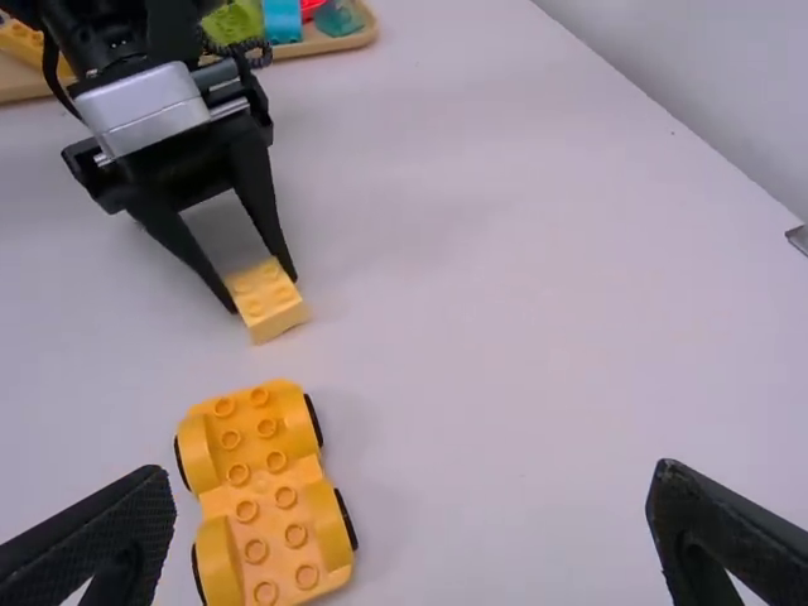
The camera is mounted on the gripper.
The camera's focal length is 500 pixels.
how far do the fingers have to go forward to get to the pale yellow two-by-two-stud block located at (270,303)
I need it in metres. 0.167 metres
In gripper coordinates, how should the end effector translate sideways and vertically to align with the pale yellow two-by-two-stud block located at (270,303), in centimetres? left 7.3 centimetres, then down 3.9 centimetres
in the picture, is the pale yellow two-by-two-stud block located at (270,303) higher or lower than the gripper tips higher
